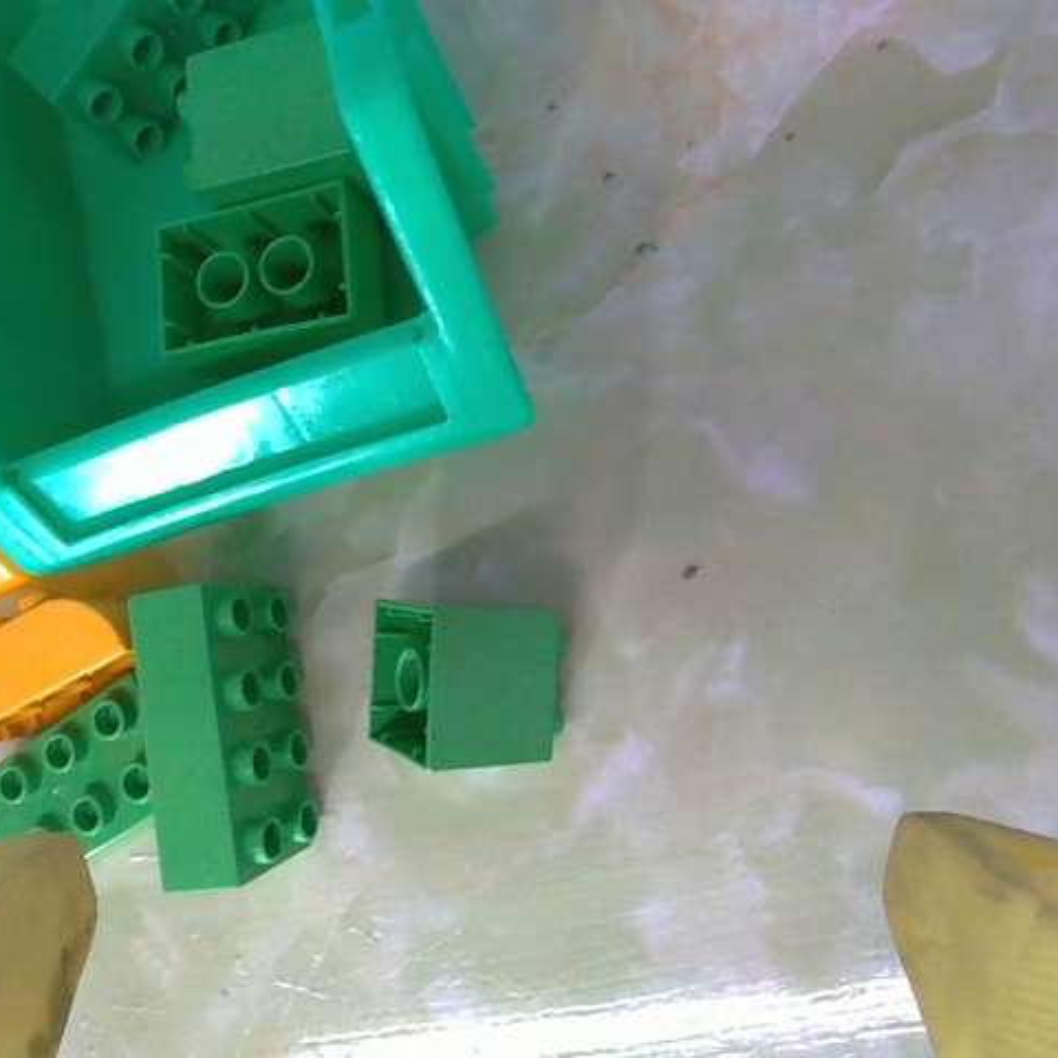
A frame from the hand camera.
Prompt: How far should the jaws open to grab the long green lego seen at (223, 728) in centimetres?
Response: Approximately 3.7 centimeters.

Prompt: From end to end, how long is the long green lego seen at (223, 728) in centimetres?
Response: Approximately 6.2 centimeters.

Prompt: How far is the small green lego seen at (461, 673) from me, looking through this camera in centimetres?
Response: Approximately 16.8 centimeters.

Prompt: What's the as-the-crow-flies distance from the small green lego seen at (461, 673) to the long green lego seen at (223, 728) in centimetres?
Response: Approximately 5.3 centimeters.

